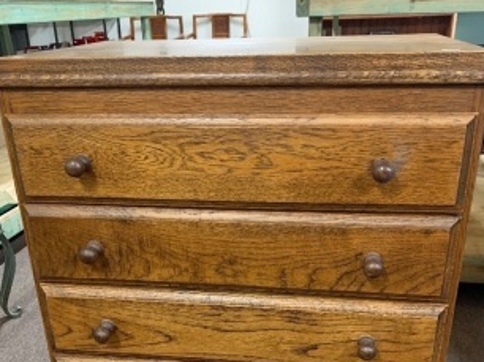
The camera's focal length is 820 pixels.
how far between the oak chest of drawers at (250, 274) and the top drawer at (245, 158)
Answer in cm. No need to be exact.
~21 centimeters
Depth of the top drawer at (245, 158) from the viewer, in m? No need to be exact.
The top drawer at (245, 158) sits about 1.32 meters away.
